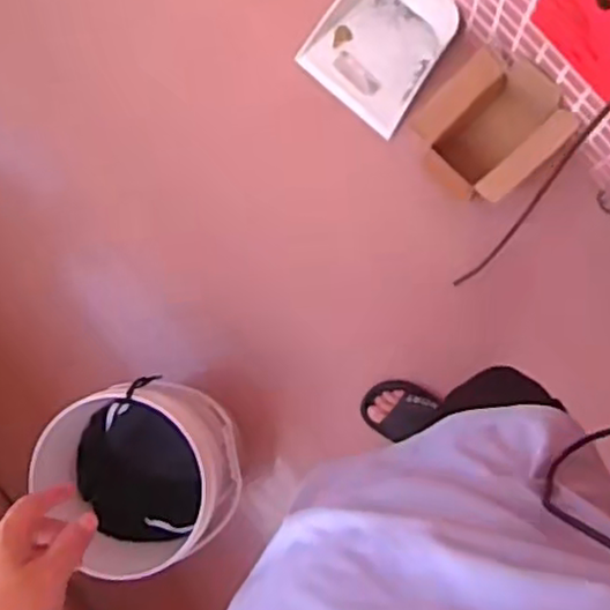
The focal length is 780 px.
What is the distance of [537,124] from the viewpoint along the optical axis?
1499 mm

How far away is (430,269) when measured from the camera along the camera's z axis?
1.669 m

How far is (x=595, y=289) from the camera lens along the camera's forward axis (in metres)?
1.468

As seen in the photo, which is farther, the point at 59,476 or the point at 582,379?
the point at 582,379

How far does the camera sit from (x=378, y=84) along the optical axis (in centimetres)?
161.6

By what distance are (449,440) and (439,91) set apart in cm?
98.5

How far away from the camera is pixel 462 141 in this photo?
1.530 metres

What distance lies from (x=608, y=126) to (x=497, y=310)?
421 mm

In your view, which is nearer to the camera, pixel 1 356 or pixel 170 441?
pixel 170 441

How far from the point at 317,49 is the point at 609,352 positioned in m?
0.827

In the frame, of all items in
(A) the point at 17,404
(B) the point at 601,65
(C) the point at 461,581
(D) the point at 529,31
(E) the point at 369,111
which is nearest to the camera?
(C) the point at 461,581

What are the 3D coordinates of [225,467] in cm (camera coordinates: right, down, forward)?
(-14.3, 29.4, 140.9)

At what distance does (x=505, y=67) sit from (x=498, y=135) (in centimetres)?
12.7

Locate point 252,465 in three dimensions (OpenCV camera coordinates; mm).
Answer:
(-123, 376, 1830)

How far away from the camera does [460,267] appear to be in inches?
63.10

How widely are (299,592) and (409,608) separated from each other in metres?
0.078

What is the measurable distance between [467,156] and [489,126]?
6.8 cm

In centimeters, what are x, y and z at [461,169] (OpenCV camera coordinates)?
(30.3, -26.3, 154.6)

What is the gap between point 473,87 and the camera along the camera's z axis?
148.2cm

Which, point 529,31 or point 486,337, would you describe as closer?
point 529,31

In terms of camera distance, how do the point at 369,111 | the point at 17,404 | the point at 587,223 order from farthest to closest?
the point at 17,404 → the point at 369,111 → the point at 587,223

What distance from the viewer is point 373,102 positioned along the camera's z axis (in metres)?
1.623

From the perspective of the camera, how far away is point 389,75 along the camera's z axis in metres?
1.620
